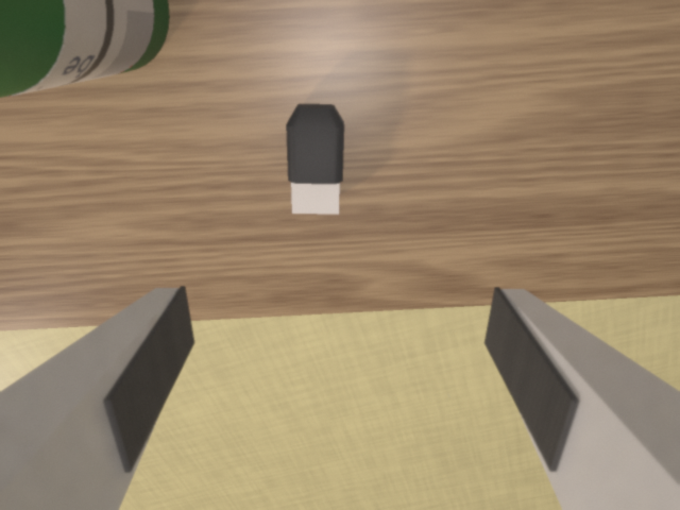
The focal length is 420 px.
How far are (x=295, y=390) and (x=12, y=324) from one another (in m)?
0.14

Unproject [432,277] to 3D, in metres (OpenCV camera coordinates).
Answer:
(0.044, 0.011, 0.198)

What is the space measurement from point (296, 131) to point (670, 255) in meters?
0.18

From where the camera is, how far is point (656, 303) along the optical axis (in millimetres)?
208

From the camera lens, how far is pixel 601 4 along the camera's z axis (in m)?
0.15

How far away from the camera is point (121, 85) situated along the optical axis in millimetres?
157

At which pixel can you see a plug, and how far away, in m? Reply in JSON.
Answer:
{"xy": [315, 157], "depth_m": 0.154}

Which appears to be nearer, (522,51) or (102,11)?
(102,11)

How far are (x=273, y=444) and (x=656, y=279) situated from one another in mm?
221

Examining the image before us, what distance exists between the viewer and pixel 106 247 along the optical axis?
18.8 centimetres

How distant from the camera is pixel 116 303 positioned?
0.20 metres

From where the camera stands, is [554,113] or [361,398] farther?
[361,398]

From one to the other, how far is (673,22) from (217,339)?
22.9 cm

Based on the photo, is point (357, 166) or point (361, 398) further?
point (361, 398)

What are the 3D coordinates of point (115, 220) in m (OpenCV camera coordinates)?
(-0.097, -0.015, 0.182)

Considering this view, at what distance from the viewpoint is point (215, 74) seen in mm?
155

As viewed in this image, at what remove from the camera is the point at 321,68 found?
155mm

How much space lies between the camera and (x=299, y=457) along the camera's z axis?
25.8 centimetres
